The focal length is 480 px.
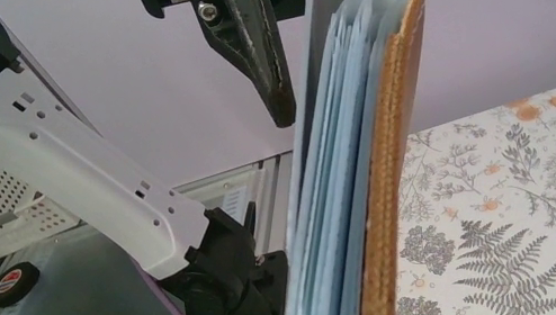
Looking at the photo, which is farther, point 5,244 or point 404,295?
point 5,244

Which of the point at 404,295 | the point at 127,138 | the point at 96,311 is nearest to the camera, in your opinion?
the point at 404,295

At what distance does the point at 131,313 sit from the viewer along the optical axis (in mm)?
640

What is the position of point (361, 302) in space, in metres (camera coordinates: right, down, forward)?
(0.012, 0.021, 0.067)

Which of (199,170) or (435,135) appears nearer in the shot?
(435,135)

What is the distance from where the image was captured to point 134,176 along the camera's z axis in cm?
41.0

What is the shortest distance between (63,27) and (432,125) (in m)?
0.52

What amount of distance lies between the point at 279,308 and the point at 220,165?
33.5 cm

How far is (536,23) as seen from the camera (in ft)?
1.95

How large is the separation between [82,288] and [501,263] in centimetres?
58.7

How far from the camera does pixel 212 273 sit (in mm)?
422

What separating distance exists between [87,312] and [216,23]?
24.76 inches

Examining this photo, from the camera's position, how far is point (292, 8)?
17.9 centimetres

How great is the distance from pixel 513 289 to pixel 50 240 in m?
0.78

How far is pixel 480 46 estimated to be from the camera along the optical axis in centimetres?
62.4

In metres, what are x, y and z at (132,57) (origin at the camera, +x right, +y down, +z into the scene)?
(-0.196, -0.134, 0.700)

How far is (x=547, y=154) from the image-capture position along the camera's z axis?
52.3 centimetres

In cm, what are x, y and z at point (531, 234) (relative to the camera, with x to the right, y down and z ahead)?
(25.5, 7.7, 45.5)

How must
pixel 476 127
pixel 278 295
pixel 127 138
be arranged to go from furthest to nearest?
pixel 127 138 → pixel 476 127 → pixel 278 295

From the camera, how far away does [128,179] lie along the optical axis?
0.40 metres

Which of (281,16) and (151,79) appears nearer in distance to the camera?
(281,16)

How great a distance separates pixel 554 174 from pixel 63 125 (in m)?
0.48

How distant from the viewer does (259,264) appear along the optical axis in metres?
0.58
